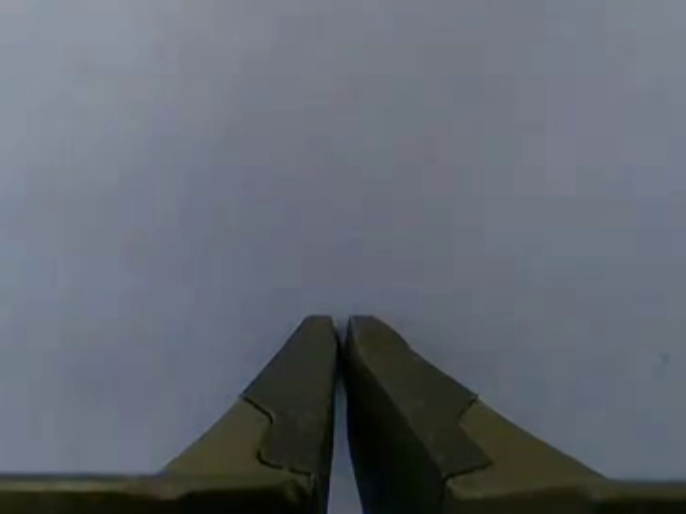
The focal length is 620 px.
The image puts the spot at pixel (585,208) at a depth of 0.095 meters.
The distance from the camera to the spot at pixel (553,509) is 0.043 meters.
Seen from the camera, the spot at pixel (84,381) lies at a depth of 0.089 meters.
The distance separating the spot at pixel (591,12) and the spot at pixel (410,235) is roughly 0.042 meters.
